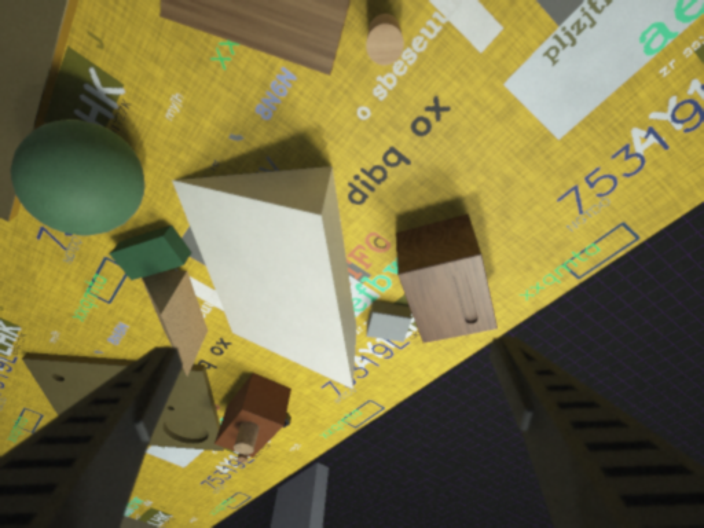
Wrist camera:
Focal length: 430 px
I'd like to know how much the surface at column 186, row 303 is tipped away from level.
90°

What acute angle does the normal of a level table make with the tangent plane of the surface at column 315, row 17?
90°

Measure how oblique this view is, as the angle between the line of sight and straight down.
37°

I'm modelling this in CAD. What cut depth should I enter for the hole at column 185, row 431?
6 mm

